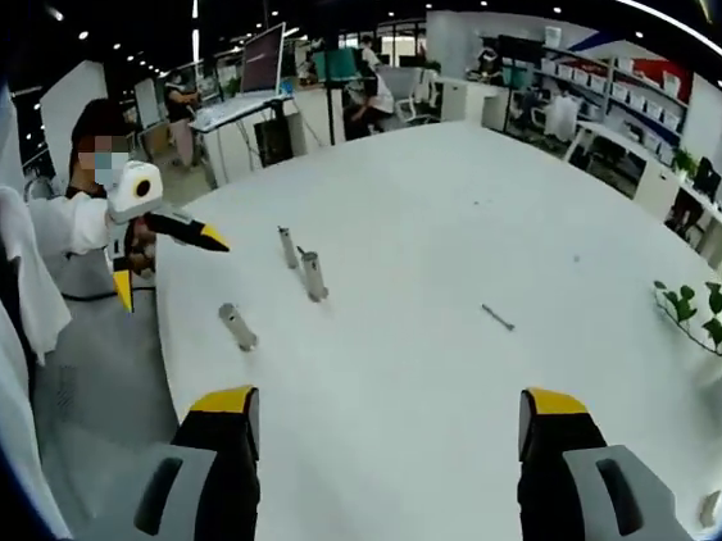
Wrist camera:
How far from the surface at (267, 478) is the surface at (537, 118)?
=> 4.515 m
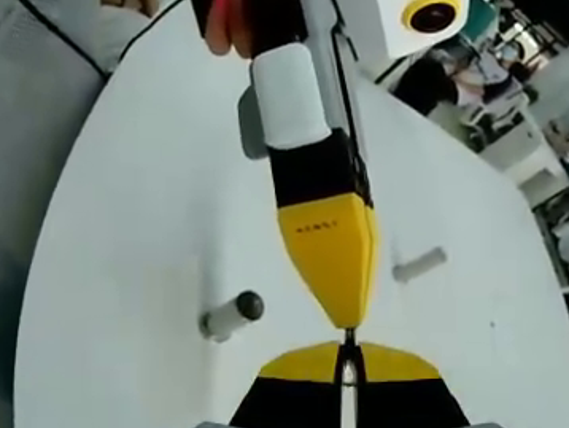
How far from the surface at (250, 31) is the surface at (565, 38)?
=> 6.536 m
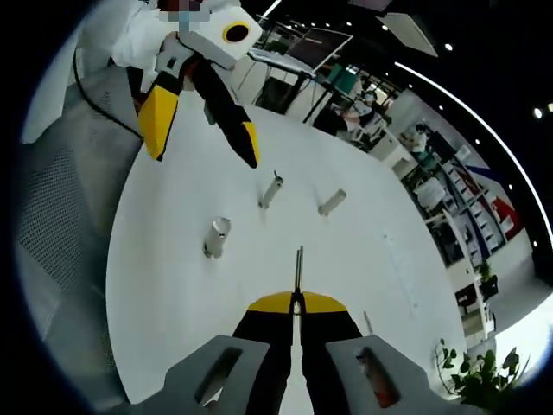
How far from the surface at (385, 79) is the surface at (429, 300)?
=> 6.310 m
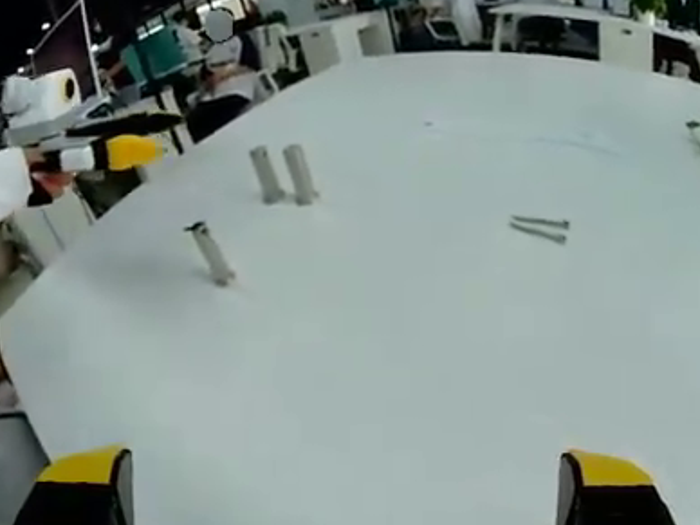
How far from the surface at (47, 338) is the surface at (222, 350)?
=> 0.267 m
